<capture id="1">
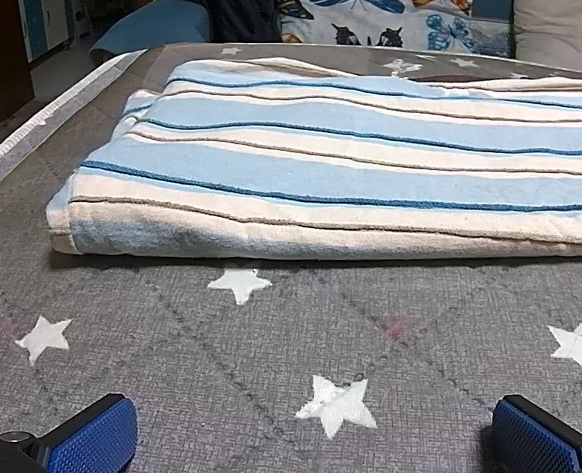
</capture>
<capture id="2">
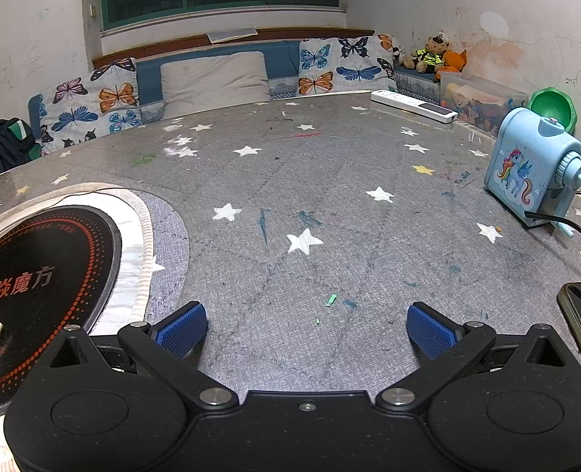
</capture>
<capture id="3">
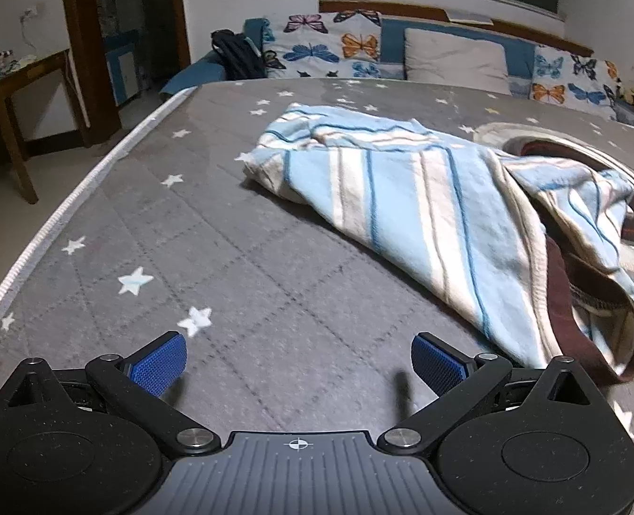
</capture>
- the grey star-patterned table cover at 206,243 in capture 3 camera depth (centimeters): 23
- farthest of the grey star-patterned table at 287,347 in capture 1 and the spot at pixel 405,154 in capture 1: spot at pixel 405,154 in capture 1
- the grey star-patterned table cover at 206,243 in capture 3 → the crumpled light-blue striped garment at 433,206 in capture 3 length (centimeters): 16
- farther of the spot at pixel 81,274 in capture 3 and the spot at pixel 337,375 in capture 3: spot at pixel 81,274 in capture 3
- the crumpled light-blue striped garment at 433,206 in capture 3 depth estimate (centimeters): 24
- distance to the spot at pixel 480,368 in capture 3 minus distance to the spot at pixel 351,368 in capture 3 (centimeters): -8
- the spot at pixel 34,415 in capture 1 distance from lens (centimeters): 16
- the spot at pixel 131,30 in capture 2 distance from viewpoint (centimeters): 172
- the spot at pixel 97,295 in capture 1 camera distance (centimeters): 21
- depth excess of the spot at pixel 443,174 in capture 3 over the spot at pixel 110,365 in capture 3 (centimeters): 17
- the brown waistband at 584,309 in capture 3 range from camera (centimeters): 18
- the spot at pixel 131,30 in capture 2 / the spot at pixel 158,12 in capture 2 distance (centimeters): 33
